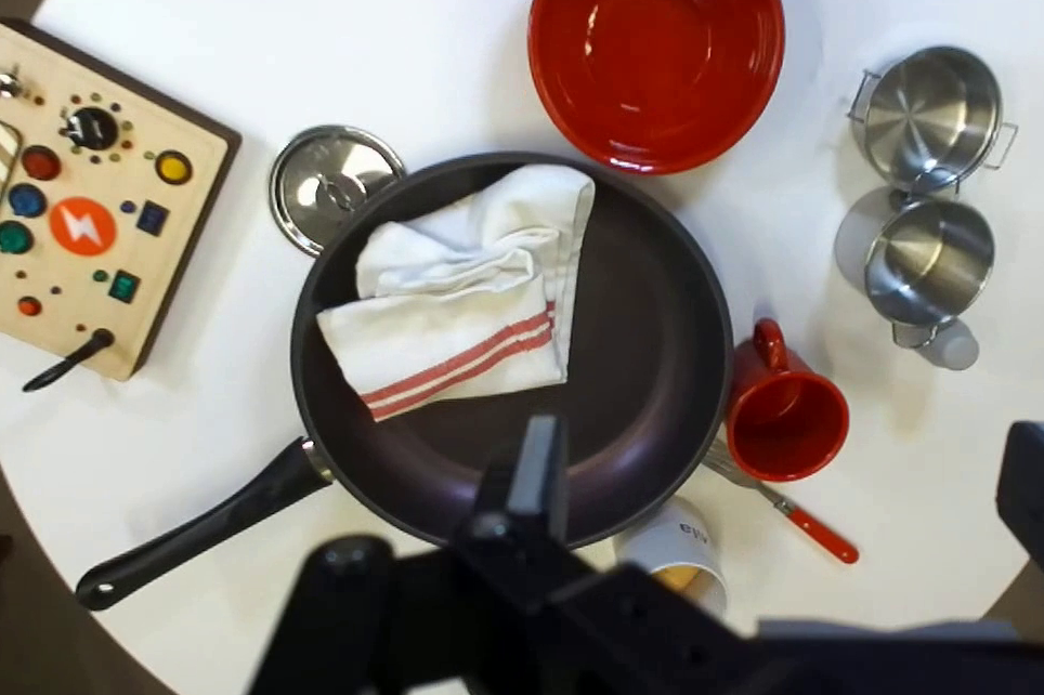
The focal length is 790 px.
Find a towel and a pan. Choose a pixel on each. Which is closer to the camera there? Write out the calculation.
Towel: pixel (454, 332), depth ~ 55.7 cm
Pan: pixel (637, 400), depth ~ 62.7 cm
Compare the depths: 55.7 < 62.7
Answer: towel
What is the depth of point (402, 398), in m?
0.57
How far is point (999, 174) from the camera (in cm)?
60.6
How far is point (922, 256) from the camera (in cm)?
57.1
